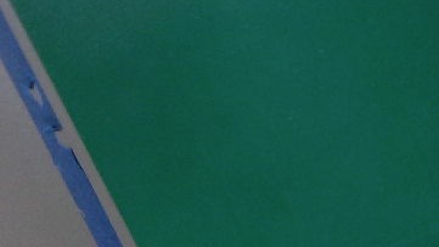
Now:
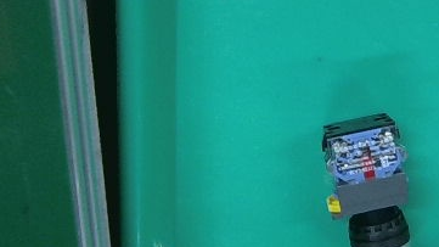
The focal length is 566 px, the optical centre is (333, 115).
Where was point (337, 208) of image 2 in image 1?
out of view
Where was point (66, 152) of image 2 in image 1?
out of view
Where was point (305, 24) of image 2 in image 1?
out of view
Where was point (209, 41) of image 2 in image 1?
out of view
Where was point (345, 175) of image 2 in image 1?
out of view
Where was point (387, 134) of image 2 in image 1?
out of view
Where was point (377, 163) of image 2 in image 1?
out of view
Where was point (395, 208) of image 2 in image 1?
out of view
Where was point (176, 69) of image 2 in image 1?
out of view
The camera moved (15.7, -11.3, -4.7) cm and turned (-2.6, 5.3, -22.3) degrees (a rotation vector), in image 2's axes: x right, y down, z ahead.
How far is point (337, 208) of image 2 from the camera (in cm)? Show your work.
Match in image 1: out of view, so can't triangulate
Estimated depth: about 26.8 cm
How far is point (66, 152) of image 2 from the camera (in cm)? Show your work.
Match in image 1: out of view, so can't triangulate
Estimated depth: about 20.8 cm
